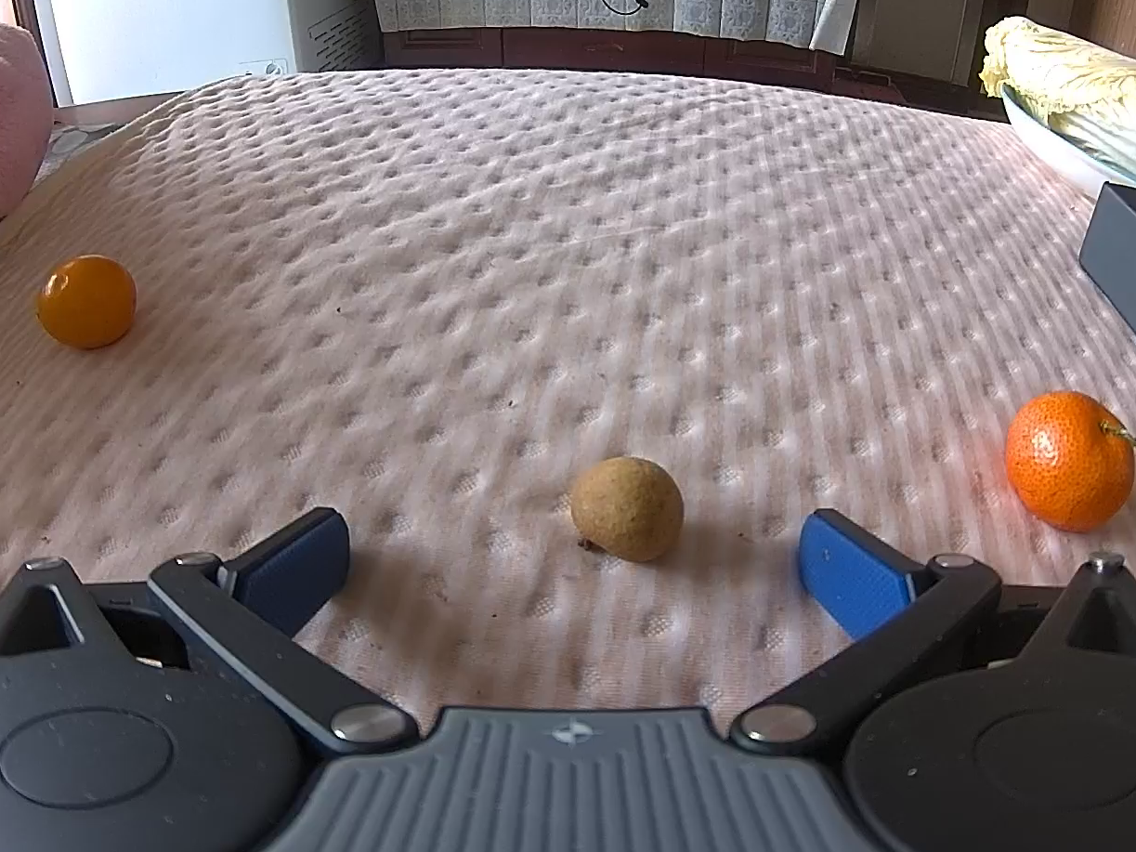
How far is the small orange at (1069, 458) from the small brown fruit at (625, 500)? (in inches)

4.5 in.

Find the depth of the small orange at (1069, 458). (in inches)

5.5 in.

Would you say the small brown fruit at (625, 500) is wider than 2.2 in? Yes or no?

No.

